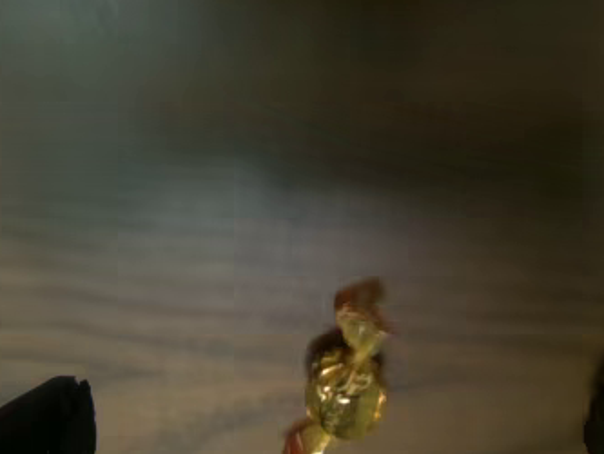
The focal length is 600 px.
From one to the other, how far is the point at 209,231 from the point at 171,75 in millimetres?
38

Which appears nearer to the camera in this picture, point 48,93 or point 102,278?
point 48,93

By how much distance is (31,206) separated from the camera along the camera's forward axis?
138 mm

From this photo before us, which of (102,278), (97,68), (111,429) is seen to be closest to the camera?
(97,68)

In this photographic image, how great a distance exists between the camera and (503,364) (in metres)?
0.16

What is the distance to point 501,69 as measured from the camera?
0.12 metres

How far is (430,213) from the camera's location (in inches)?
5.52

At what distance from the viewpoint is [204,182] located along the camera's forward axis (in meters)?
0.14

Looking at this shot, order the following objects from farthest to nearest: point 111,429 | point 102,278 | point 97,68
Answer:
1. point 111,429
2. point 102,278
3. point 97,68

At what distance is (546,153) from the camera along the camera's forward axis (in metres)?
0.13

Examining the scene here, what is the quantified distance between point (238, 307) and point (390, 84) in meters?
0.07

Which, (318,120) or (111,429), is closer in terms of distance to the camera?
(318,120)

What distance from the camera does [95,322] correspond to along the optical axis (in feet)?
0.51

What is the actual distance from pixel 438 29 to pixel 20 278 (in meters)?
0.11

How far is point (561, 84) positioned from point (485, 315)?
0.06m

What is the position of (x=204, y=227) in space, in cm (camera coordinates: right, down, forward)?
(-2.3, 0.0, 14.2)

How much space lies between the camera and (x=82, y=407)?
9.7cm

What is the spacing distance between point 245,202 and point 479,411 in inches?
3.72

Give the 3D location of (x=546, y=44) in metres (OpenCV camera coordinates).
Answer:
(0.052, -0.039, 0.121)

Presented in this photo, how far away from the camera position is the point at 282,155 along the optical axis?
0.13 meters

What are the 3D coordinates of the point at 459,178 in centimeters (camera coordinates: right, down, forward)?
(3.7, -1.1, 13.6)

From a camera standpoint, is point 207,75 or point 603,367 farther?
point 603,367

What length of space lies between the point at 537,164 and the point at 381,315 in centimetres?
5.5
